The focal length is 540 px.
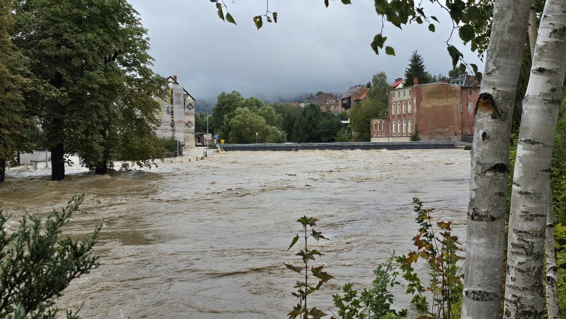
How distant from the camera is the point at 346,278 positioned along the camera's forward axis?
8.51 meters

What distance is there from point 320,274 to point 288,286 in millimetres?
4643

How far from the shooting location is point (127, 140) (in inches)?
1286

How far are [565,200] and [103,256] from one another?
835cm

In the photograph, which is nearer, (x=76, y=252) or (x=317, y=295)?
(x=76, y=252)

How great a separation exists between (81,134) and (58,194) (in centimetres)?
430

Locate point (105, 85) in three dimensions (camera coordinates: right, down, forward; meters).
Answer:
(-9.65, -4.00, 29.44)

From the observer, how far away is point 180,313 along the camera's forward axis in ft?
23.6

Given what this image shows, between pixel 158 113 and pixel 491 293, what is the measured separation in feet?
113

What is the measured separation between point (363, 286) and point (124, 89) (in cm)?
2494

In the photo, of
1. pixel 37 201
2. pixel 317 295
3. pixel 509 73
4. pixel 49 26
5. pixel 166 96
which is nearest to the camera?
pixel 509 73

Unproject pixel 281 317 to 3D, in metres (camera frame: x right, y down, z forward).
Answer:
(-0.02, 2.03, 6.95)

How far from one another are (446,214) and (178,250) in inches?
312

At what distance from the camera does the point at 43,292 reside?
2713mm

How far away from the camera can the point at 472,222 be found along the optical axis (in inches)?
91.9

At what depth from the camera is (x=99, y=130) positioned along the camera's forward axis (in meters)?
30.9

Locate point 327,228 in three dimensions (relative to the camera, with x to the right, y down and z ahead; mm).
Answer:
(1119, 1739, 13633)

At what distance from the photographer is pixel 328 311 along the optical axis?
6777 millimetres

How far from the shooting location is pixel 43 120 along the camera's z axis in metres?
28.8

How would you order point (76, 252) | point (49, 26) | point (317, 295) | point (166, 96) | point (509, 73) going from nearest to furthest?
point (509, 73) < point (76, 252) < point (317, 295) < point (49, 26) < point (166, 96)

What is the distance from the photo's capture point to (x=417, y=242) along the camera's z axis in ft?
15.3
